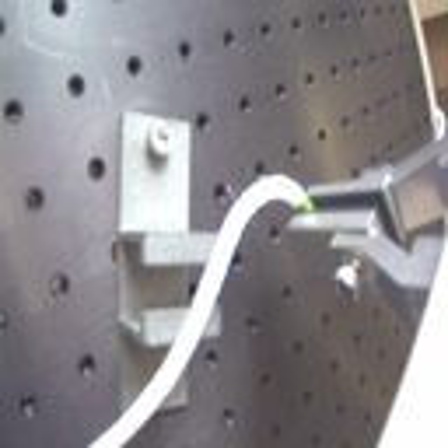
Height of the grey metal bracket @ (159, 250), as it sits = 1.1 in
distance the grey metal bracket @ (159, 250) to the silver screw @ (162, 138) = 1.6 in
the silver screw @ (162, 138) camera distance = 5.4 in
